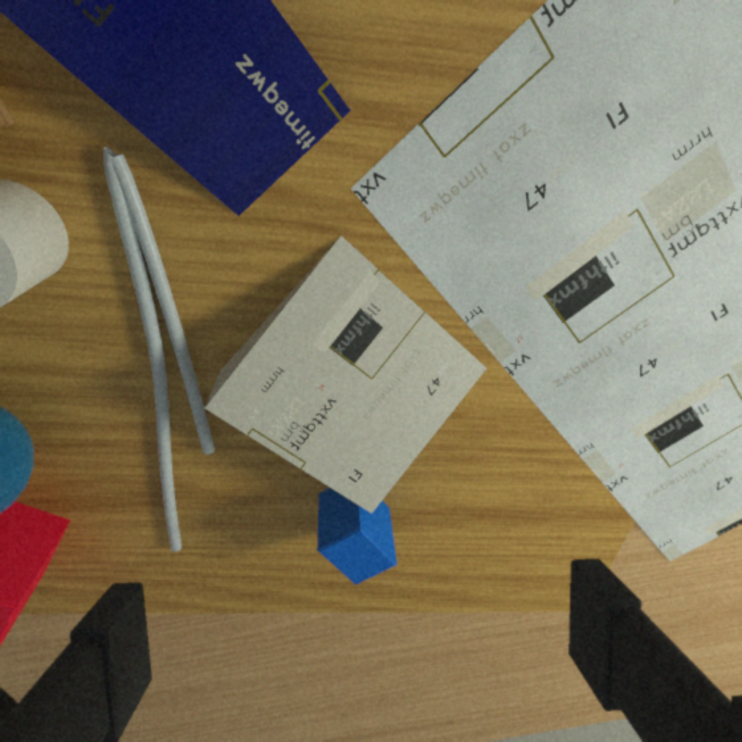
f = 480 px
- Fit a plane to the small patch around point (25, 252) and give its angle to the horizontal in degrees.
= 90
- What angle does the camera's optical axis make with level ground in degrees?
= 60
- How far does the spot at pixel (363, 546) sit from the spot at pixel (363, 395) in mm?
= 71
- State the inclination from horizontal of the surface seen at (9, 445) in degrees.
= 90
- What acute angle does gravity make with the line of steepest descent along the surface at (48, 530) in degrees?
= 0
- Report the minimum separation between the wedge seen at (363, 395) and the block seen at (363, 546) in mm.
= 4
